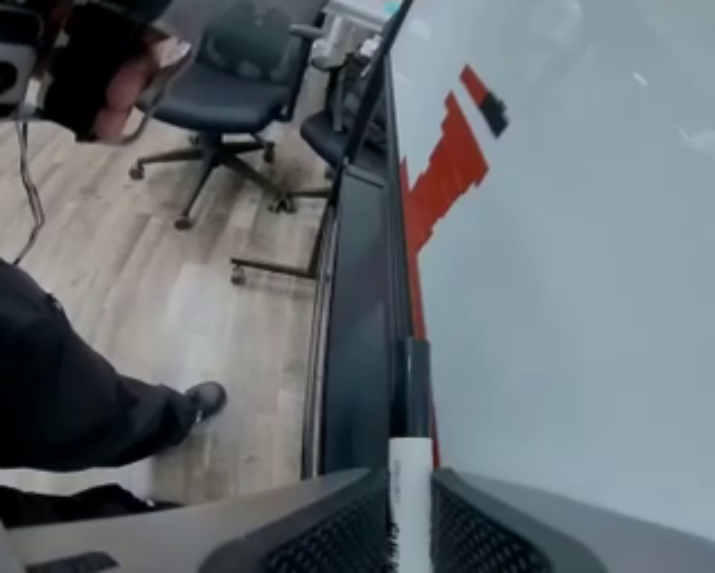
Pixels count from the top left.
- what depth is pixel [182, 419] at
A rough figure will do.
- 757 mm.
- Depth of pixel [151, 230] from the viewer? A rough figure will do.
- 1264 mm.
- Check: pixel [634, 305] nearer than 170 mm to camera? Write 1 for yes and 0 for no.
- 1
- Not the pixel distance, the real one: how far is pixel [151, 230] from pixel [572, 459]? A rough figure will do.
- 1544 mm.
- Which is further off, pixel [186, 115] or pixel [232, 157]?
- Pixel [232, 157].
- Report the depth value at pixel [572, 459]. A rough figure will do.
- 78 mm.
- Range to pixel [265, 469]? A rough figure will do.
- 907 mm.
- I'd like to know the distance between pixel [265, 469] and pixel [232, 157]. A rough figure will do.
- 1302 mm.
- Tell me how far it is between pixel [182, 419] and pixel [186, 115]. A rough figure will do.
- 980 mm.
